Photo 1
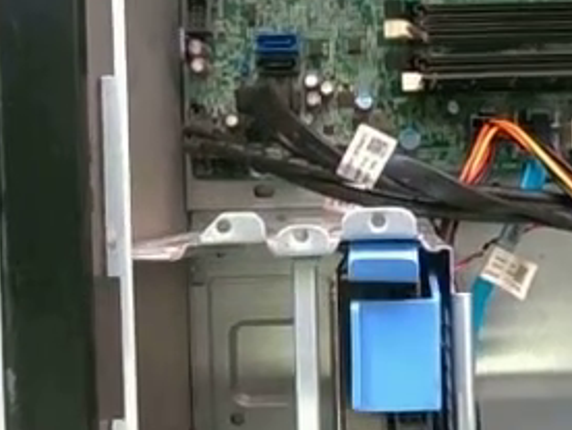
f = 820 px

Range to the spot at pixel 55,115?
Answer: Approx. 7.1 in.
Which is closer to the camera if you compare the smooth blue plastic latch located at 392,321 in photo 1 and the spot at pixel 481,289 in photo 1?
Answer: The smooth blue plastic latch located at 392,321 in photo 1.
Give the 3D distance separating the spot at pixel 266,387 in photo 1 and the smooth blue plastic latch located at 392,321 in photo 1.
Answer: Approx. 6.7 in.
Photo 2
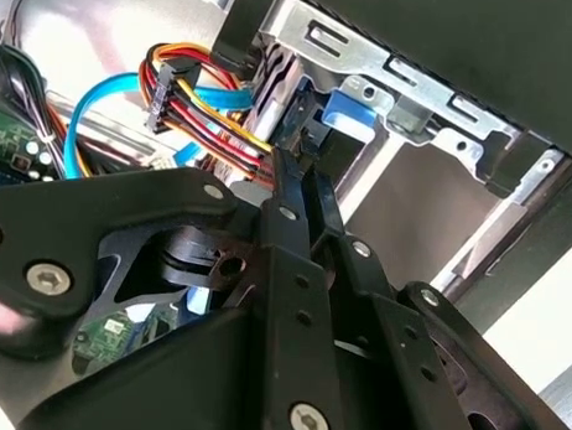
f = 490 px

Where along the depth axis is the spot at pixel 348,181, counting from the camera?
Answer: Approx. 6.8 in.
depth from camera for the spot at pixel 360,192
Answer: Approx. 6.8 in.
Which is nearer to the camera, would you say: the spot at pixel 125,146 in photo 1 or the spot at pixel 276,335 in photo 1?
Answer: The spot at pixel 125,146 in photo 1.
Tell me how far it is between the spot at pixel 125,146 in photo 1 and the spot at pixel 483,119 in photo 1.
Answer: Approx. 6.3 in.
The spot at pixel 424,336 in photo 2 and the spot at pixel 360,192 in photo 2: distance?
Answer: Approx. 3.2 in.
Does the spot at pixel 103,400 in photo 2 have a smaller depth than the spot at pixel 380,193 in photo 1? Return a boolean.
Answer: True
